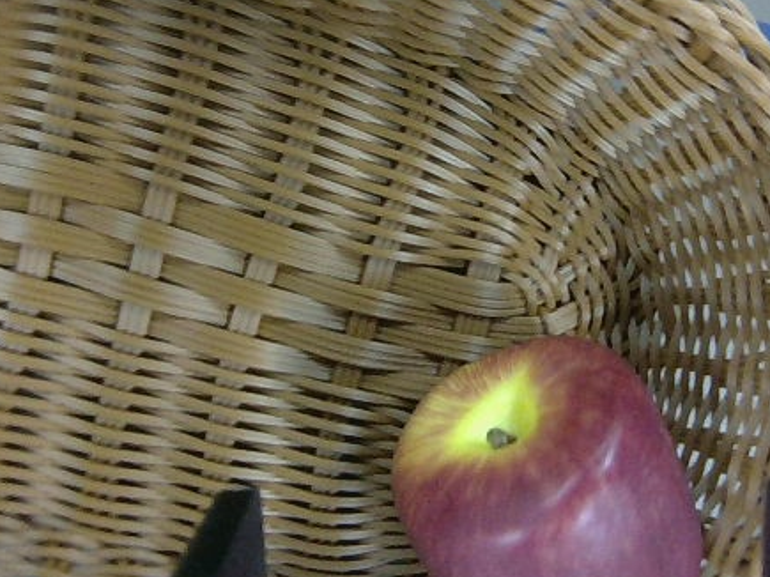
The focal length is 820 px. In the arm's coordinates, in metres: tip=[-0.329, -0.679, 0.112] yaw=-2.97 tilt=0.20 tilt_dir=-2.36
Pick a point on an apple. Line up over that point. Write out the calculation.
Apple: pixel (544, 494)
Where the gripper would land: (449, 415)
Gap right in the picture ≈ 0.019 m
Gap up in the picture ≈ -0.015 m
Picture right, in the arm's axes = (cos(yaw), sin(yaw)) = (cos(-2.97), sin(-2.97)) = (-0.985, -0.171)
Picture up, in the arm's axes = (-sin(yaw), cos(yaw)) = (0.171, -0.985)
Move = gap right * picture right + gap up * picture up = 0.019 * (-0.985, -0.171) + (-0.015) * (0.171, -0.985) = (-0.021, 0.012) m
New position = tip + move = (-0.329, -0.679) + (-0.021, 0.012) = (-0.350, -0.667) m
Distance to move = sqrt((-0.021)^2 + 0.012^2) = 0.024 m
Lined up to begin with (within 0.02 m)? 0.024 >= 0.02, so no
